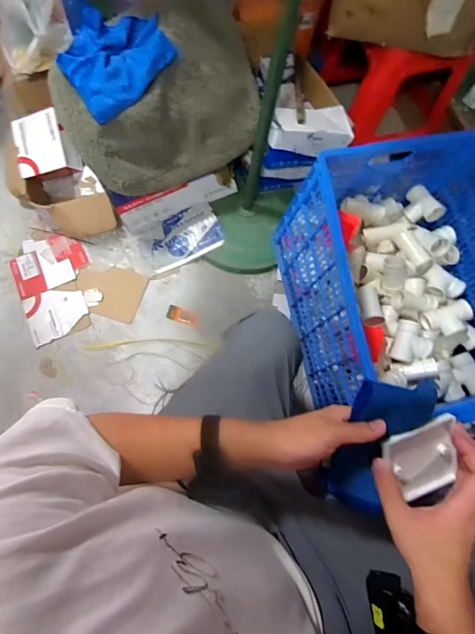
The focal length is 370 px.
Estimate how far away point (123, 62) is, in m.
0.97
